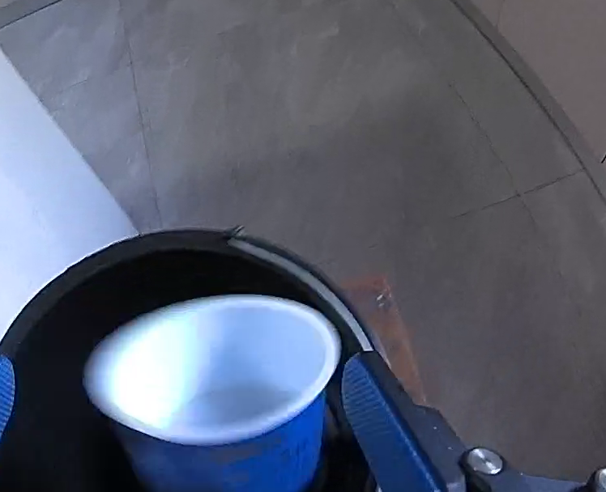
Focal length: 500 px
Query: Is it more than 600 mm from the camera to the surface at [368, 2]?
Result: yes
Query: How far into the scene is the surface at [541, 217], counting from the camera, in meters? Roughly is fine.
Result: 0.99
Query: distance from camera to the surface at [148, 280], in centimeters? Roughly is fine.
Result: 29
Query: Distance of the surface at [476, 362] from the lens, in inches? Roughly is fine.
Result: 35
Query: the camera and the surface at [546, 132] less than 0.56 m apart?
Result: no
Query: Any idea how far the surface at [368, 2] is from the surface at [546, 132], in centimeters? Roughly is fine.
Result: 63
